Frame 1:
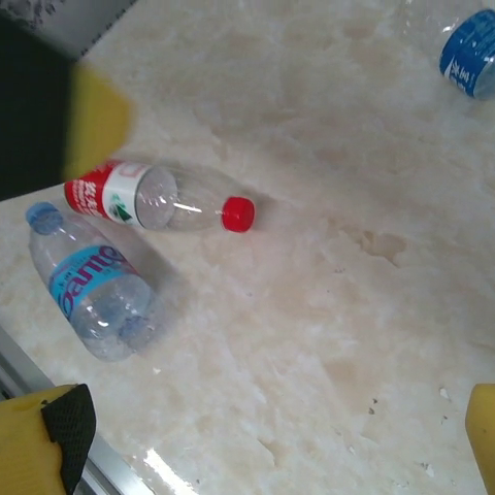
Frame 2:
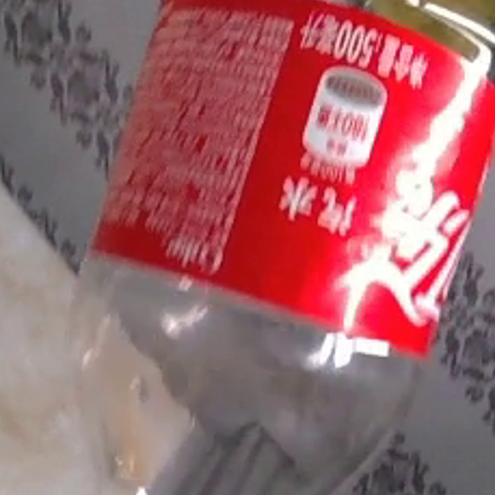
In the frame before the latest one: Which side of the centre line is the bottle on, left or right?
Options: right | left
left
